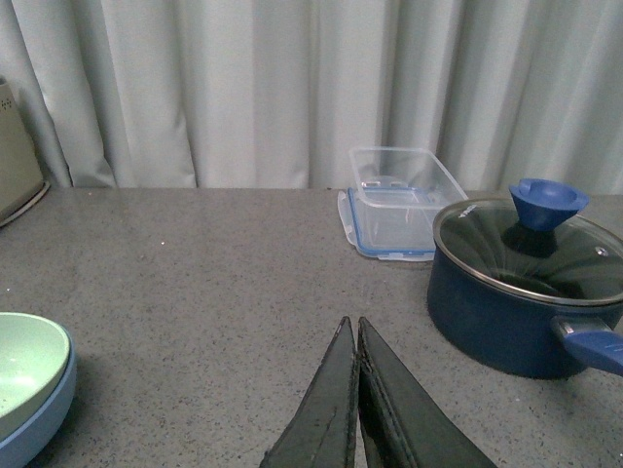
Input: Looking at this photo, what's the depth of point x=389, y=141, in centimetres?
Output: 67.8cm
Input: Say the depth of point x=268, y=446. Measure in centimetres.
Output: 27.9cm
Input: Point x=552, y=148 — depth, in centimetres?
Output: 64.7cm
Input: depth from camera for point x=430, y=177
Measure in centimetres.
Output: 64.0cm
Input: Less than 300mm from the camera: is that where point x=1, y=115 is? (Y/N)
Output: N
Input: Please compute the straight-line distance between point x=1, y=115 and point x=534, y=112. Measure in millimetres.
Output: 831mm
